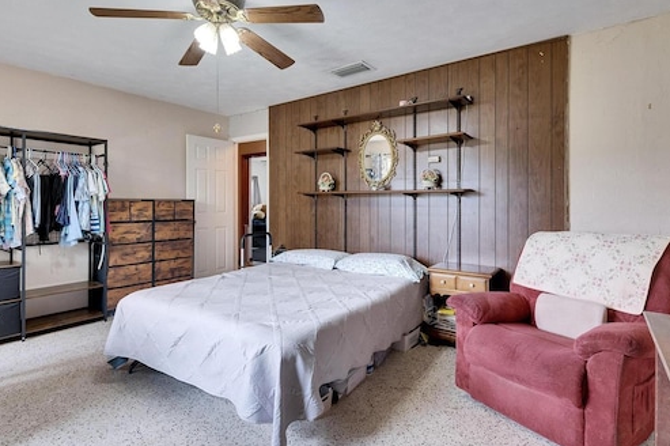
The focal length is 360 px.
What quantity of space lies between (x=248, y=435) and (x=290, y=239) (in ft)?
9.60

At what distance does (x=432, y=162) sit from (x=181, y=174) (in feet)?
11.0

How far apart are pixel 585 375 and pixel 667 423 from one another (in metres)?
0.31

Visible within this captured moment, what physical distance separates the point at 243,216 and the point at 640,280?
5080 millimetres

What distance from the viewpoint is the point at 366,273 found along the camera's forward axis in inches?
132

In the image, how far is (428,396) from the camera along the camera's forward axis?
8.00ft

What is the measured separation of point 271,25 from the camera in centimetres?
262

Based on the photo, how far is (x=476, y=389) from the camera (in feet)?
7.52

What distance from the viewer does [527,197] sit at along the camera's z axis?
10.2ft

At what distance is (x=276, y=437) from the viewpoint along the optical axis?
5.62ft

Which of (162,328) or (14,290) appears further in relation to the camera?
(14,290)

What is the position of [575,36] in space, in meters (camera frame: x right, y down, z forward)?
(1.93, -1.51, 2.83)

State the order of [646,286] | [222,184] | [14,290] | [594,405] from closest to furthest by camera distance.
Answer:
[594,405] < [646,286] < [14,290] < [222,184]

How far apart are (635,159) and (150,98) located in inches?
199

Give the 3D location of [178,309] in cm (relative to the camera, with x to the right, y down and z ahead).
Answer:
(-97, 52, 228)

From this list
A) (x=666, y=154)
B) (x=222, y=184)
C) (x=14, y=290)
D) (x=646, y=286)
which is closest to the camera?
(x=646, y=286)

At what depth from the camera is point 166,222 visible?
168 inches

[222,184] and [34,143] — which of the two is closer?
[34,143]

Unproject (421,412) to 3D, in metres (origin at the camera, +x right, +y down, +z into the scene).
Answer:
(0.52, 1.12, 2.26)

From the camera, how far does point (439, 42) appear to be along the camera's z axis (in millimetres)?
2955

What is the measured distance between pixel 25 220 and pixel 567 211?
4.77 metres

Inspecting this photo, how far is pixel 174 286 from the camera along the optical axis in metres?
2.77
